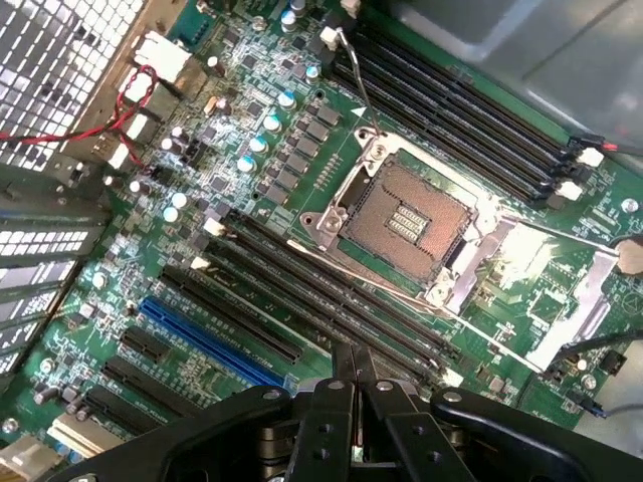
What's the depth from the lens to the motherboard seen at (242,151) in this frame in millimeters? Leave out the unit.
221
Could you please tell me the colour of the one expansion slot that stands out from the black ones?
Blue
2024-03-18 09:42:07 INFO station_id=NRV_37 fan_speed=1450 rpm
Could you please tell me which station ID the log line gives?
The station ID in the log line is NRV_37.
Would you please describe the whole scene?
The photo looks down at a circuit board full of slots, capacitors and connectors, with a square socket surrounded by a metal frame. Perforated metal panels and a twisted pair of red and black wires are on the left. A black gripper reaches in from the bottom edge.
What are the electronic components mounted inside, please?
A metal computer case
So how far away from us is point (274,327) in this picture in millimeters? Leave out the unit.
223
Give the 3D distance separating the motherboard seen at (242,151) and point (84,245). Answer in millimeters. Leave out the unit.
101
